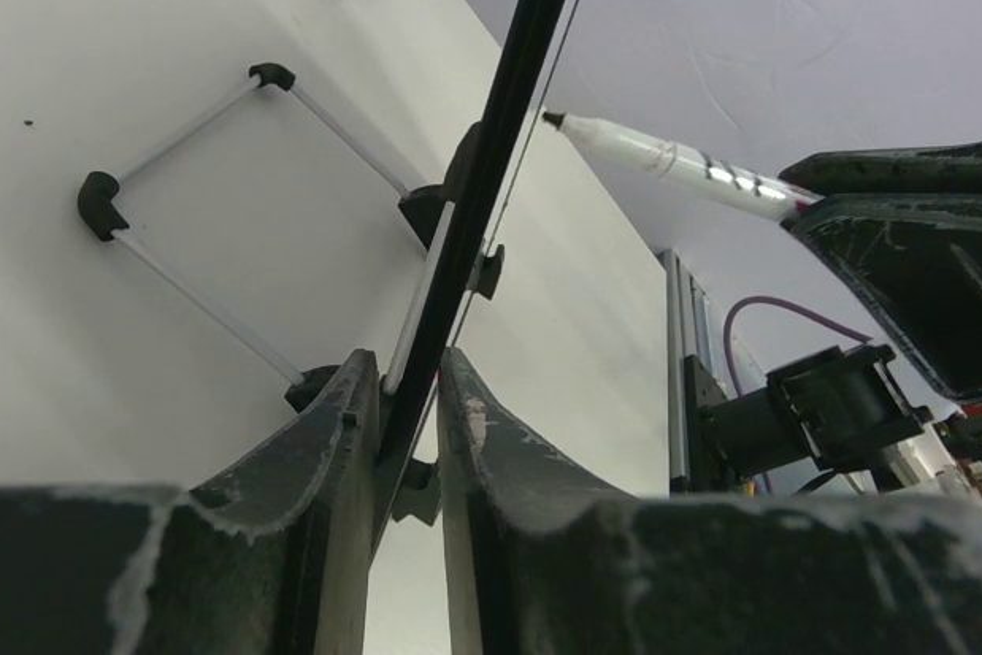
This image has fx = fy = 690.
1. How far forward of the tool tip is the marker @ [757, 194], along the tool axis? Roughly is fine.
0.04 m
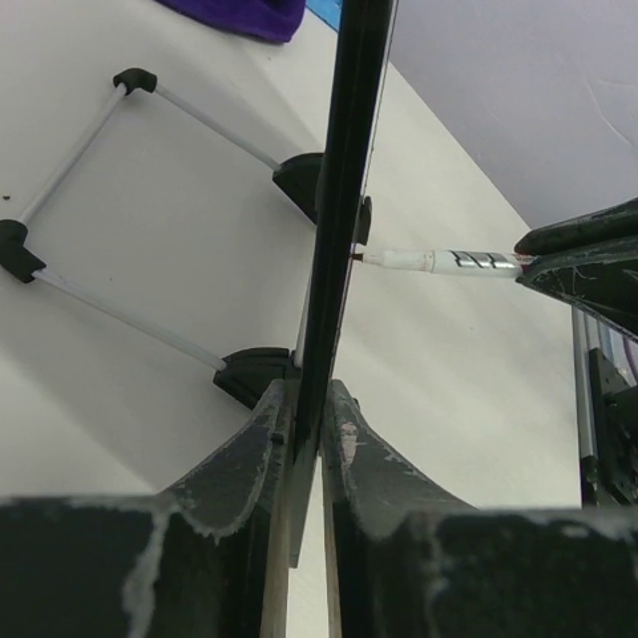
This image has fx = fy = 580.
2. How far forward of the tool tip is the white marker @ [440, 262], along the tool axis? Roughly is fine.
0.09 m
